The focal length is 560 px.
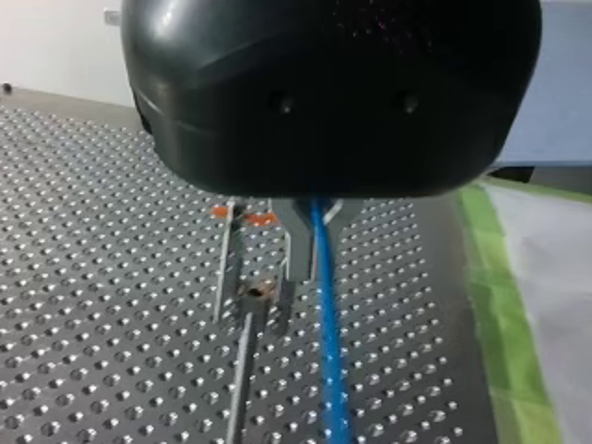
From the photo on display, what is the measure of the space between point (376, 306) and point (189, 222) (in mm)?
178

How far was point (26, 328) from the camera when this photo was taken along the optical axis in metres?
0.356

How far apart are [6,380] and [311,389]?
183 millimetres

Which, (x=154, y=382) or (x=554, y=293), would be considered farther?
(x=554, y=293)

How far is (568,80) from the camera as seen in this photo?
811 mm

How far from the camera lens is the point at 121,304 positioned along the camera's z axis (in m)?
0.390

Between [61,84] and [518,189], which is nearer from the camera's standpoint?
[518,189]

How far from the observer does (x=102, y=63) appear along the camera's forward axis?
1123mm

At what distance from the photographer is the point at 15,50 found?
44.02 inches

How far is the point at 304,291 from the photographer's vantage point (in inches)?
17.13

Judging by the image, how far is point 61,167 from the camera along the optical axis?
538 mm

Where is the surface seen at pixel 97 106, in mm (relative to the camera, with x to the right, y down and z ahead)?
(-240, -139, 673)

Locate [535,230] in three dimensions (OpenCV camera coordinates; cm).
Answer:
(24.5, 0.9, 59.0)

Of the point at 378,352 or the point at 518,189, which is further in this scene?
the point at 518,189

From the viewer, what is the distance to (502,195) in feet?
2.139

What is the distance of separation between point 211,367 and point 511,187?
1.514 feet

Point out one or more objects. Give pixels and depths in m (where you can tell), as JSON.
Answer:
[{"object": "small clip", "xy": [254, 295], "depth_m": 0.238}, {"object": "thin post", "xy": [241, 380], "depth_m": 0.261}, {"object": "cable", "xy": [328, 354]}]

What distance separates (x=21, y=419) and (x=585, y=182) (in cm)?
110.3
